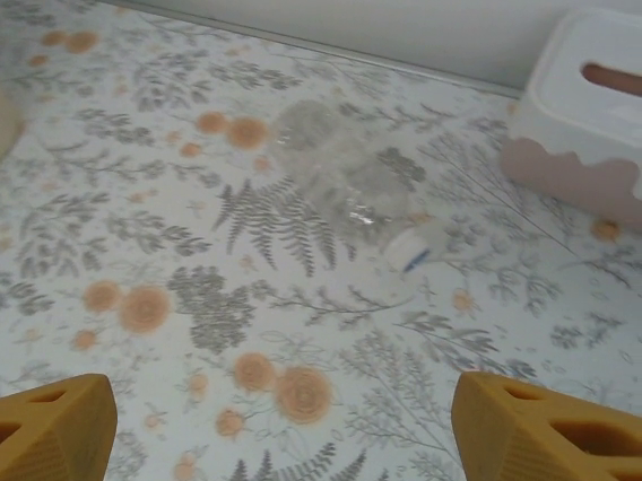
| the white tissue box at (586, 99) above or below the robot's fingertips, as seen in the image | above |
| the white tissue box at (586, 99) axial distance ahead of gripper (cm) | 25.2 |
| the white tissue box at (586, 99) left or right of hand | right |
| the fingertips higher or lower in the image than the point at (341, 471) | higher |
